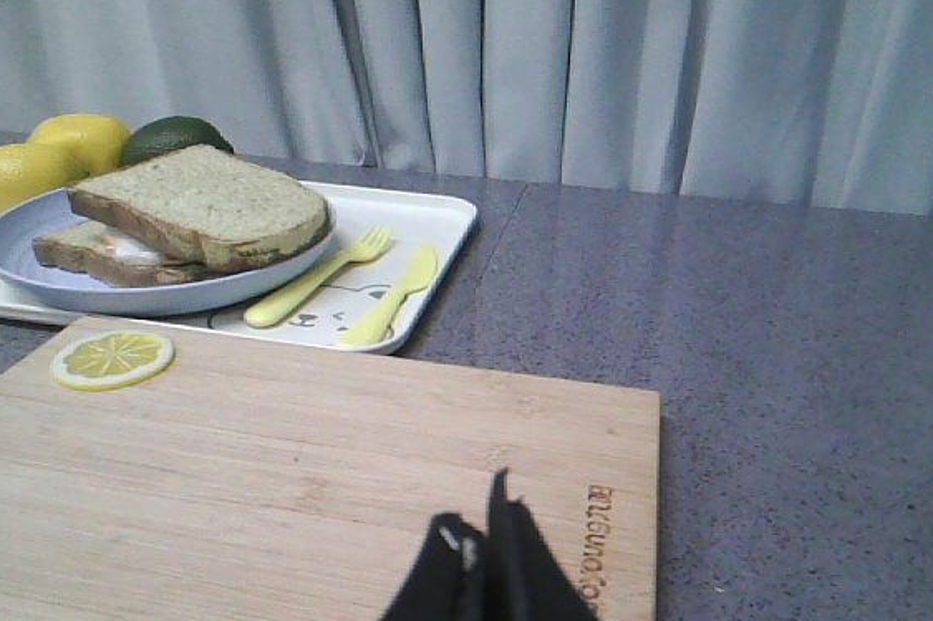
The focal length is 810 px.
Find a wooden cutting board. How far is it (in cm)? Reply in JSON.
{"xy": [179, 545], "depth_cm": 31.8}
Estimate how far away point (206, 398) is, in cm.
40.4
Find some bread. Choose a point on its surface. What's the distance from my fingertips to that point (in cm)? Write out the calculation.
Where the fingertips would meet: pixel (487, 572), depth ≈ 11.7 cm
Bread: pixel (212, 209), depth ≈ 50.8 cm
Ahead = object depth − fingertip depth = 50.8 − 11.7 = 39.1 cm
Right of the fingertips ≈ -16.0 cm
Down from the fingertips ≈ -11.8 cm
Distance = √(ahead² + right² + down²) = √(39.1² + (-16.0)² + (-11.8)²) = 43.9 cm
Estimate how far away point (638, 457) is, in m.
0.371
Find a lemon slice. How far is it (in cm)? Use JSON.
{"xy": [110, 360], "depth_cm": 42.7}
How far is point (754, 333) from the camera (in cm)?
51.2
